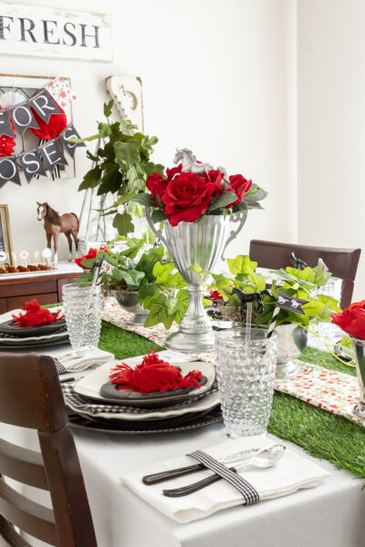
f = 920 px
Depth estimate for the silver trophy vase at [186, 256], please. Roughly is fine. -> 7ft
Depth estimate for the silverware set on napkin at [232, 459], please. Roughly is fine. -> 5ft
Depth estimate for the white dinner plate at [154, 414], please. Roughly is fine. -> 5ft
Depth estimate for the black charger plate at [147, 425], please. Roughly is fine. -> 5ft
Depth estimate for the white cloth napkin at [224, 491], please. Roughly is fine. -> 4ft
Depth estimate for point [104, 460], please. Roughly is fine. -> 5ft
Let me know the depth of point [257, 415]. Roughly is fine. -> 5ft
